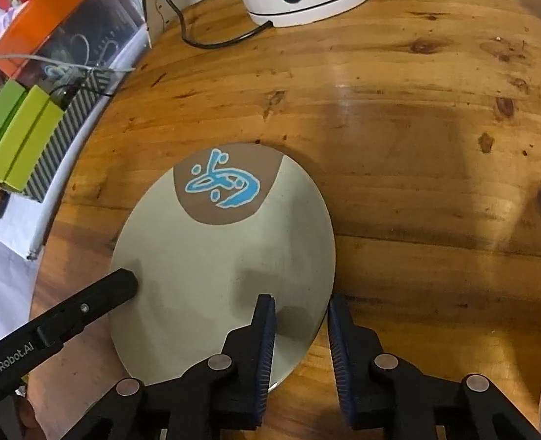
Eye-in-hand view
[request] Need depth of the spot at pixel x=509, y=59 from the camera. Report lengths in m.
[reply] 0.143
[request] Give the depth of the spot at pixel x=121, y=266 relative to the camera. Report lengths in m.
[reply] 0.185
[request] Compute the depth of the spot at pixel x=342, y=159 in camera coordinates. Report lengths in m.
[reply] 0.167
[request] Please report the distance between the lens and the spot at pixel x=179, y=339. Report lengths in m.
[reply] 0.149
[request] Depth of the spot at pixel x=463, y=113 from the viewer, in m?
[reply] 0.145
[request] closer to camera: the spot at pixel x=474, y=260 or the spot at pixel x=368, y=71?
[reply] spot at pixel x=474, y=260
